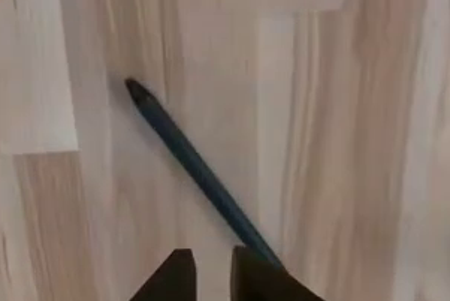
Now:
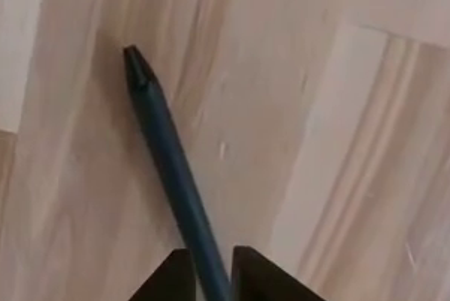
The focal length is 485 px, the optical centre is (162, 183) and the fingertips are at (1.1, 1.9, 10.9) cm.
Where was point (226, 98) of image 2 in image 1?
[199, 89]
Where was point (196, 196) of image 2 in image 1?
[200, 160]
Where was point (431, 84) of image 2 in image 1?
[335, 37]
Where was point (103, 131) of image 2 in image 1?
[129, 133]
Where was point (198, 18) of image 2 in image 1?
[165, 47]
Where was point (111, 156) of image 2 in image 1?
[139, 147]
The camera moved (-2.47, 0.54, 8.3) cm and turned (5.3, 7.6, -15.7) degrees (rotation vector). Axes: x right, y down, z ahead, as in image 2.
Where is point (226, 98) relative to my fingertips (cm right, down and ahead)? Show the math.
Match in image 1: (199, 89)
Lens distortion: small
Corrected for the turn = (199, 89) rotated by (-5.3, -7.6, 15.7) degrees = (153, 139)
Disparity in x = 153 - 226 = -73 px
Pixels from centre = 153 - 162 = -9 px
Depth = (focal length * move right - pixels from centre * move ahead) / disparity = (485 * (-2.47) - (-9) * 8.3) / (-73) = (-1197.95 - (-74.7)) / (-73) = -1123.25 / (-73) = 15.4 cm
Right of the camera = (x - centre x) * depth / focal length = (226 - 162) * 15.4 / 485 = 2.0 cm
Down from the camera = (y - centre y) * depth / focal length = (98 - 183) * 15.4 / 485 = -2.7 cm
Offset = (right, down, depth) - fingertips = (2.0, -2.7, 15.4) - (1.1, 1.9, 10.9) = (0.9, -4.6, 4.5) cm
Would the fingertips close on that exact spot? no
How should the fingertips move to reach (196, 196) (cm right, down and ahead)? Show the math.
Match in image 1: (200, 160)
Lens distortion: small
Corrected for the turn = (200, 160) rotated by (-5.3, -7.6, 15.7) degrees = (135, 207)
Disparity in x = 135 - 196 = -61 px
Pixels from centre = 135 - 162 = -27 px
Depth = (focal length * move right - pixels from centre * move ahead) / disparity = (485 * (-2.47) - (-27) * 8.3) / (-61) = (-1197.95 - (-224.1)) / (-61) = -973.85 / (-61) = 16.0 cm
Right of the camera = (x - centre x) * depth / focal length = (196 - 162) * 16.0 / 485 = 1.1 cm
Down from the camera = (y - centre y) * depth / focal length = (196 - 183) * 16.0 / 485 = 0.4 cm
Offset = (right, down, depth) - fingertips = (1.1, 0.4, 16.0) - (1.1, 1.9, 10.9) = (0.0, -1.5, 5.1) cm
Would the fingertips close on that exact spot? no
